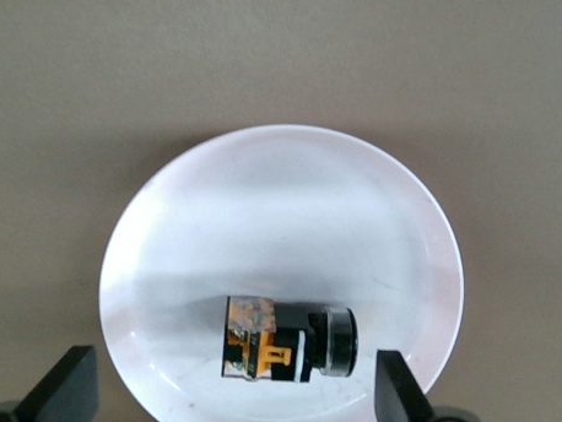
Prompt: Camera-to-point at (327, 387) range in m?
Response: 0.277

Prompt: Camera-to-pink plate at (281, 155) range in m?
Response: 0.239

Prompt: Camera-to-orange switch at (287, 342) range in m?
Response: 0.232

Prompt: Camera-to-point at (133, 371) range in m?
Response: 0.252

